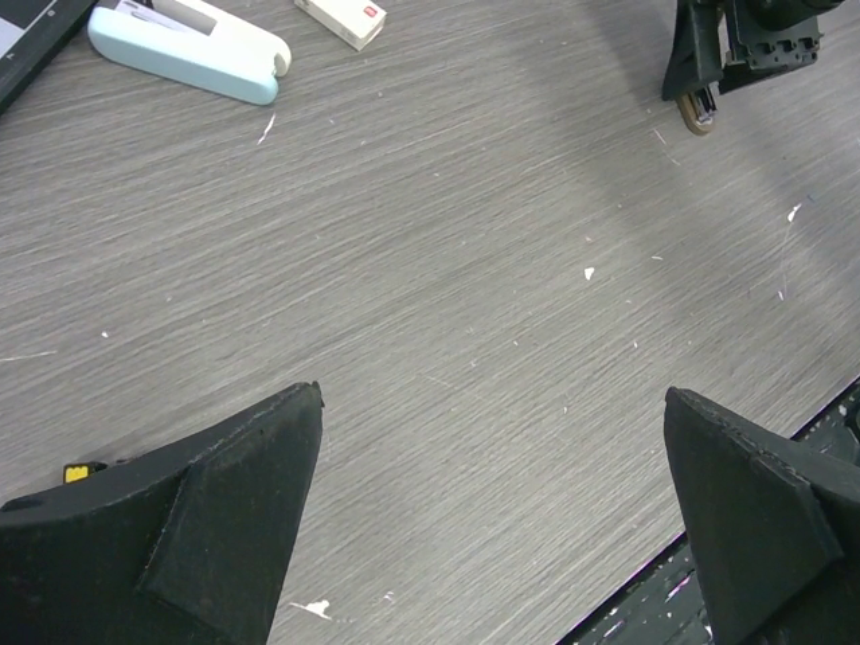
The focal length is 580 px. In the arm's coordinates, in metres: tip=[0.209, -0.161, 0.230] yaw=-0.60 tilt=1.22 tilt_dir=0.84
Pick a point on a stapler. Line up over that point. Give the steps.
Stapler: pixel (187, 51)
Where the gripper would land: (372, 467)
Offset right in the picture ≈ -0.131 m
Offset up in the picture ≈ 0.233 m
Picture right, in the arm's axes = (cos(yaw), sin(yaw)) = (cos(-0.60), sin(-0.60)) = (0.825, -0.565)
Picture up, in the arm's axes = (-sin(yaw), cos(yaw)) = (0.565, 0.825)
Move = offset right × picture right + offset up × picture up = -0.131 × (0.825, -0.565) + 0.233 × (0.565, 0.825) = (0.024, 0.266) m
Target = tip + move = (0.209, -0.161) + (0.024, 0.266) = (0.233, 0.105) m
Distance to move = √(0.024² + 0.266²) = 0.267 m
Lined up before the move (within 0.02 m)? 0.267 ≥ 0.02, so no
